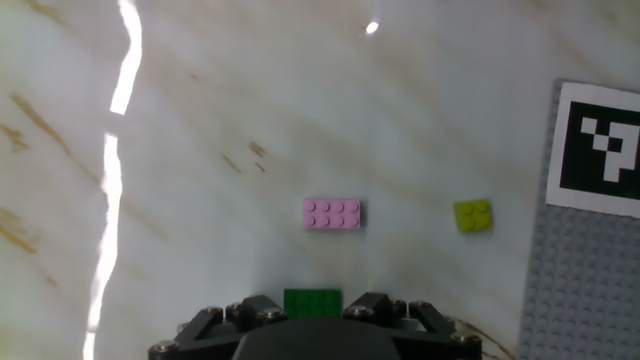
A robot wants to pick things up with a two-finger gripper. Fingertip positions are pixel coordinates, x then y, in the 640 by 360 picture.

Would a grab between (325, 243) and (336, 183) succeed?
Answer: Yes

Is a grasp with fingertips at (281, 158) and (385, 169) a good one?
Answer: No

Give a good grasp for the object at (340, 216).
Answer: [[330, 246], [331, 180]]

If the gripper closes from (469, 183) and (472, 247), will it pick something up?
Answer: Yes

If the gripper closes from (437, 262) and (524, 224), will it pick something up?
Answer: No

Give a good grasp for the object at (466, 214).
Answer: [[437, 221], [503, 207]]

